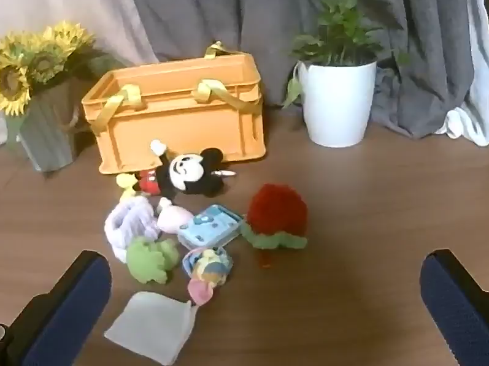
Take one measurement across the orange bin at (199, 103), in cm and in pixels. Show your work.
Physical span ≈ 27.8 cm
Edges: (90, 125), (262, 103)
Span in pixels = √((262 − 90)² + (125 − 103)²) = 173 px
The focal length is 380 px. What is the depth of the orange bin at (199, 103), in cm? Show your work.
Distance = focal length × physical span / span in pixels = 380 × 27.8 / 173 = 61.1 cm
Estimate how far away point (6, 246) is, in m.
0.448
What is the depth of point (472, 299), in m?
0.075
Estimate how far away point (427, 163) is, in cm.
59.5
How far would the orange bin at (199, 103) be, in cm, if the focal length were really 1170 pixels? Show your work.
Distance = focal length × physical span / span in pixels = 1170 × 27.8 / 173 = 188.0 cm
